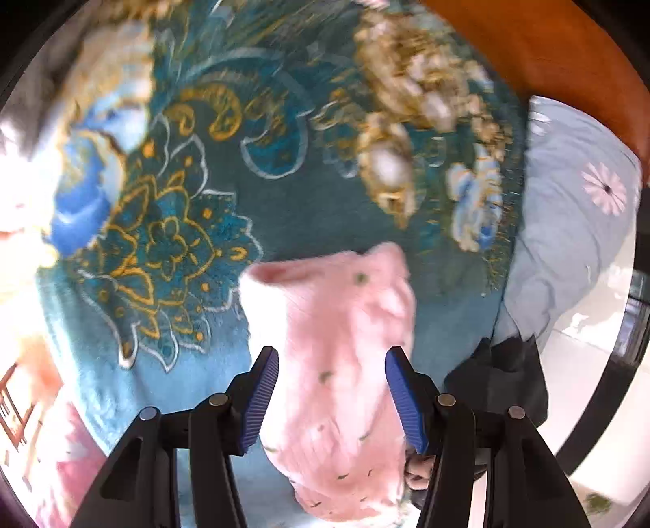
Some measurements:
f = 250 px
Operator: which is deeper point <531, 313> or point <236, 238>
Robot: point <531, 313>
Operator: How much distance separates the camera from point <215, 243> (cm)?
Robot: 17.4 centimeters
Operator: Point <527, 342> — depth (cm)?
Robot: 47.2 centimeters
Operator: How much distance separates the camera from point <358, 193> (cm)?
Robot: 23.3 centimeters
Operator: Which sits further from the lens, point <217, 263> or point <400, 176>?
Robot: point <400, 176>
Operator: Not the pixel distance, the real one: how far is point <358, 193> from point <527, 342> (cm)?
Robot: 58.5 centimeters
